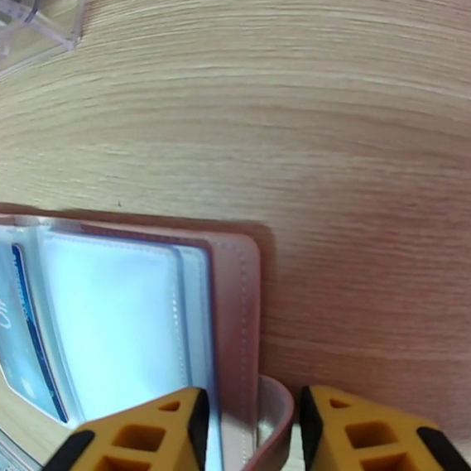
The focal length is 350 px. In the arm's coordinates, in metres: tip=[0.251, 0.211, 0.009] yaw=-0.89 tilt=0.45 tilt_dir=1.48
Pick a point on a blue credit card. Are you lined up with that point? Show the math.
Blue credit card: pixel (3, 288)
Going straight down, the gripper lands at: (261, 397)
Offset right in the picture ≈ -0.110 m
Offset up in the picture ≈ 0.020 m
Picture right, in the arm's axes = (cos(yaw), sin(yaw)) = (cos(-0.89), sin(-0.89)) = (0.629, -0.777)
Picture up, in the arm's axes = (-sin(yaw), cos(yaw)) = (0.777, 0.629)
Move = offset right × picture right + offset up × picture up = -0.110 × (0.629, -0.777) + 0.020 × (0.777, 0.629) = (-0.054, 0.098) m
Target = tip + move = (0.251, 0.211) + (-0.054, 0.098) = (0.197, 0.309) m
Length of the move = √((-0.054)² + 0.098²) = 0.112 m
Lined up (within 0.02 m)? 0.112 ≥ 0.02, so no
